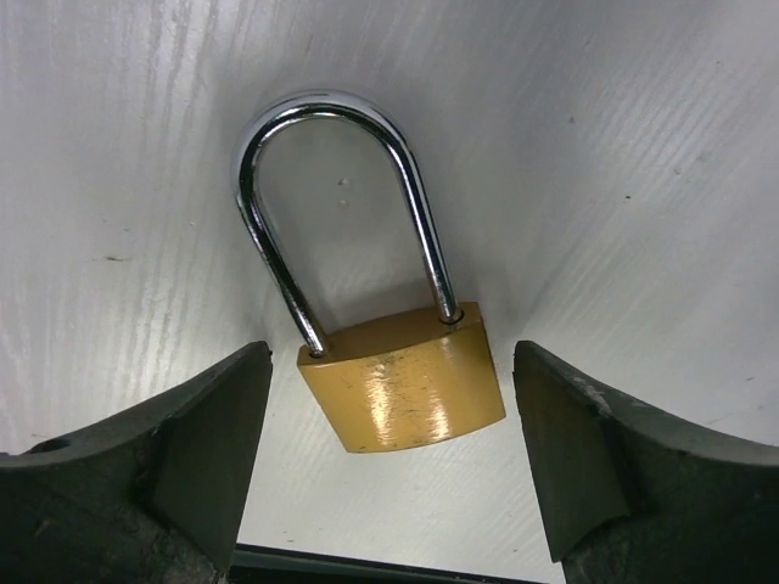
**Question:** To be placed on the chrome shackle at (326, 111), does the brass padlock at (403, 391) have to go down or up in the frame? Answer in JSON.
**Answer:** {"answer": "up"}

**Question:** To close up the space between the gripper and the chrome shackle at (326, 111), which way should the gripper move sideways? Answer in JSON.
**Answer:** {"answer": "left"}

